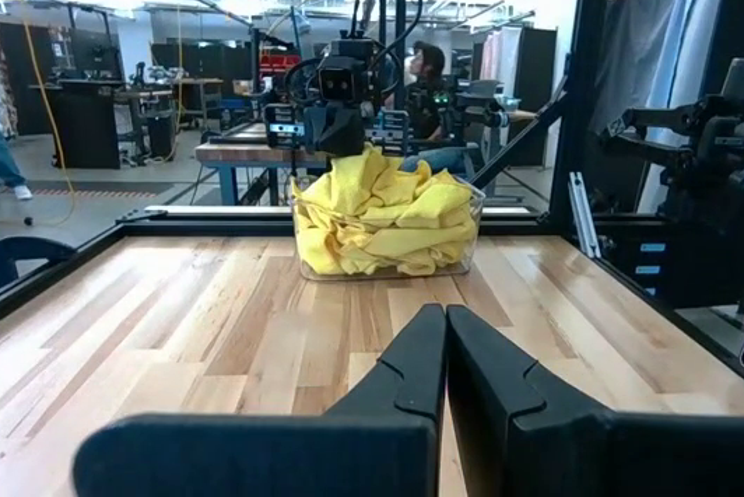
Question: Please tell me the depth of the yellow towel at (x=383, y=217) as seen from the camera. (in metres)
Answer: About 0.560 m.

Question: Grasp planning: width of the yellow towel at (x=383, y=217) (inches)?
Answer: About 5.5 in.

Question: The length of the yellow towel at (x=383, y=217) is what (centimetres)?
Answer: About 22.8 cm.

